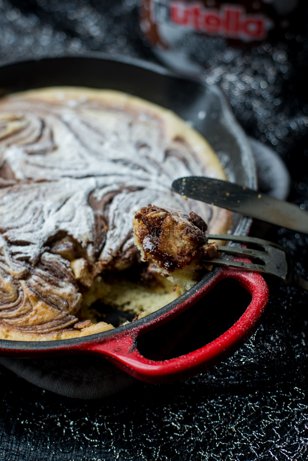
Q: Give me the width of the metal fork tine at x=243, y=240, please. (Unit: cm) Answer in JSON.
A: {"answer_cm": 0.4}
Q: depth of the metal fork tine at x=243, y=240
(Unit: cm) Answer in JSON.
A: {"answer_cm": 33.1}
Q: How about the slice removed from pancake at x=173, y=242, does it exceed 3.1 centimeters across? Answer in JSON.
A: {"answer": true}
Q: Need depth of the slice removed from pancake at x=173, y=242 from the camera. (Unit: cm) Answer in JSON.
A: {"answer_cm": 32.0}
